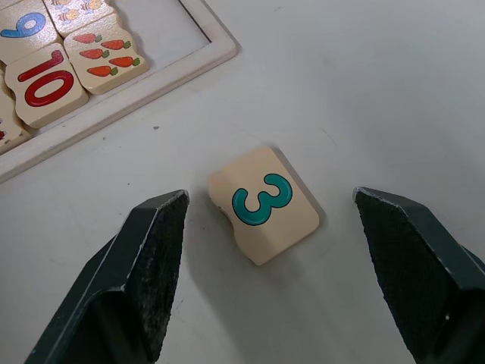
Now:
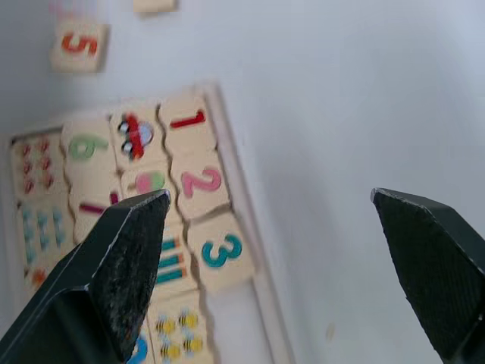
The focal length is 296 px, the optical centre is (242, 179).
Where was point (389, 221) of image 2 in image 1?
on the gripper
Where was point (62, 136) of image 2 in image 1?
out of view
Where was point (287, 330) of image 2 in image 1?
out of view
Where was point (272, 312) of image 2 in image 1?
out of view
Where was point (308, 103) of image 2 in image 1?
out of view
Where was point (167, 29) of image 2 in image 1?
out of view
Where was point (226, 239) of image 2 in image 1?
out of view
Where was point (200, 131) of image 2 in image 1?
out of view
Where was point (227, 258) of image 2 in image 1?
out of view
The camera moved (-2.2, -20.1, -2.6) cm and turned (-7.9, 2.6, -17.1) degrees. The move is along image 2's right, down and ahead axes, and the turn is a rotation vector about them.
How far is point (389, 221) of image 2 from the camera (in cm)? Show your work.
Same point in image 1: it moves with the camera, so can't triangulate
Depth by eye ≈ 9.2 cm
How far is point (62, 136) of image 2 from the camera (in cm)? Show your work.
Same point in image 1: out of view, so can't triangulate
Depth by eye ≈ 16.7 cm
